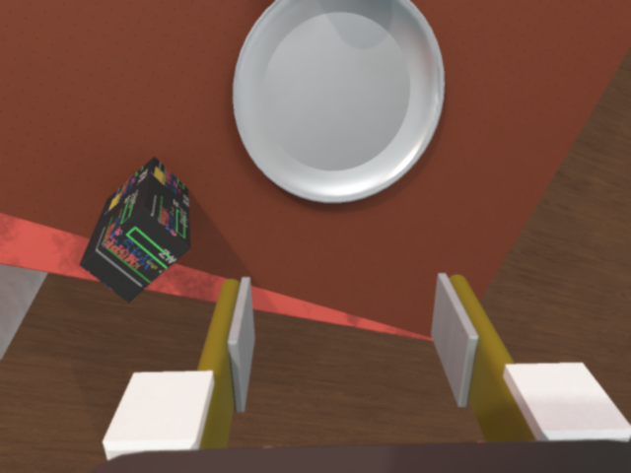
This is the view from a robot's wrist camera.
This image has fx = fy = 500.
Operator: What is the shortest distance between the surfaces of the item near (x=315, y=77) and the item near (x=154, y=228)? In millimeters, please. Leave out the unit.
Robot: 50
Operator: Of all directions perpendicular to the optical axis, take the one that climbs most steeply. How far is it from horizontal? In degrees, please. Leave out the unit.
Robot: 27
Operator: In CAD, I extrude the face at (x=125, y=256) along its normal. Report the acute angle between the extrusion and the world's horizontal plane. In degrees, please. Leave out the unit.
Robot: 90
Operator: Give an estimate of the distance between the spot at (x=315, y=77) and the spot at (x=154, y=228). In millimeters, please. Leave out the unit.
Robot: 162
